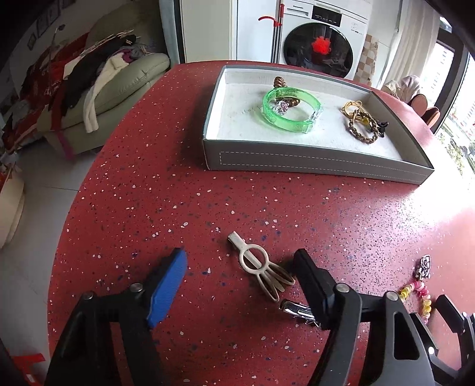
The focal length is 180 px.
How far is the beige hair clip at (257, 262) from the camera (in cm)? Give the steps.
Physical size ≈ 1.8 cm
Opposite edges: (248, 273), (267, 253)
Size in pixels = √((267 − 248)² + (273 − 253)²) = 28 px
Distance from the camera = focal length × physical size / size in pixels = 180 × 1.8 / 28 = 11.6 cm
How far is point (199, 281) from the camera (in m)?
0.114
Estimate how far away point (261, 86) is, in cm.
25.7
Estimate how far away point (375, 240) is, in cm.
12.7
